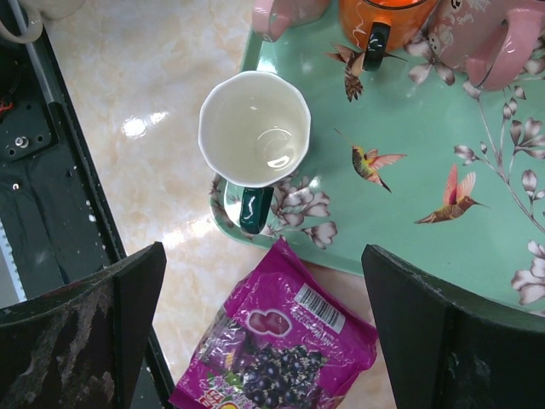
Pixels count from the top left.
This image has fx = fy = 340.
(1) Scanning this photo from top to bottom, which do you reach first, the mauve mug at pixel (273, 16) or the purple packet at pixel (283, 345)?
Solution: The mauve mug
(2) Reading the picture as a north-up map, is the mauve mug at pixel (273, 16) further north than the purple packet at pixel (283, 345)?
Solution: Yes
